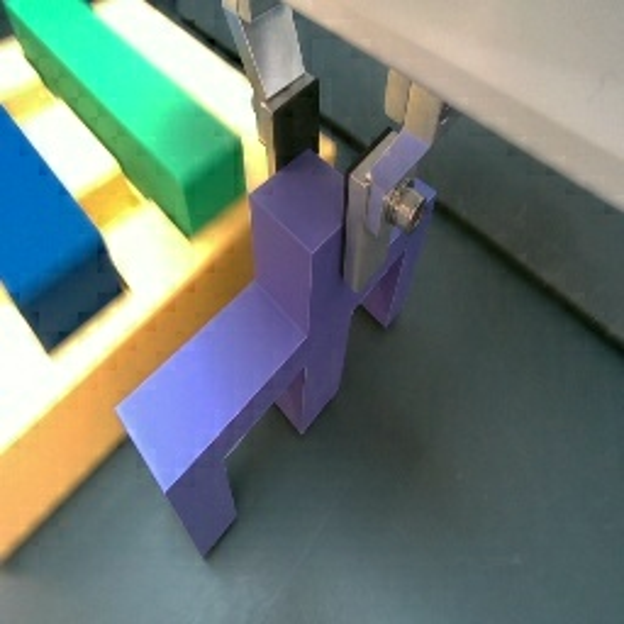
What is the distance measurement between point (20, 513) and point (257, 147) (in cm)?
18.1

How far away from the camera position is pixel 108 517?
7.13 inches

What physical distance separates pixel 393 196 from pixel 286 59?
61 mm

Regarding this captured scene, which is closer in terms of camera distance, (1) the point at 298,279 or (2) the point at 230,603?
(1) the point at 298,279

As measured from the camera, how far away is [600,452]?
20.7cm

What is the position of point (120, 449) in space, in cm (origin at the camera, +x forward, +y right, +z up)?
(19.7, -9.6, -5.4)

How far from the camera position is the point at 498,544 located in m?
0.183

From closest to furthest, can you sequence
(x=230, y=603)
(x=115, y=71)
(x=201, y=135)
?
(x=230, y=603) < (x=201, y=135) < (x=115, y=71)

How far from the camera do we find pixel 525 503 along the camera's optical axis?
0.633ft

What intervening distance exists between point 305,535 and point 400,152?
5.36 inches

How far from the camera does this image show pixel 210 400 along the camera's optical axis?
0.141 meters

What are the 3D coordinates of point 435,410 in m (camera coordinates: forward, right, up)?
(0.214, 0.073, -0.042)

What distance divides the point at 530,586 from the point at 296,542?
0.361 feet

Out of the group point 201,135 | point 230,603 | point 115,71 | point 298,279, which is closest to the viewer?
point 298,279

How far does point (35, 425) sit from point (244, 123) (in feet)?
0.550

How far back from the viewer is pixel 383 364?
22.7 cm

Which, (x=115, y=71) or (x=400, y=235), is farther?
(x=115, y=71)

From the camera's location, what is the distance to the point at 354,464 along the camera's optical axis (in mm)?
199

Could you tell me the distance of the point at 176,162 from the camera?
0.178 meters

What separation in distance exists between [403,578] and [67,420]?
0.521ft

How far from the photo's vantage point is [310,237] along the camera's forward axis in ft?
0.441

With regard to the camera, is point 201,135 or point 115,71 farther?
point 115,71

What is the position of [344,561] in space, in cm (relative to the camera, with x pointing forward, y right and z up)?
(17.7, 1.9, -8.8)
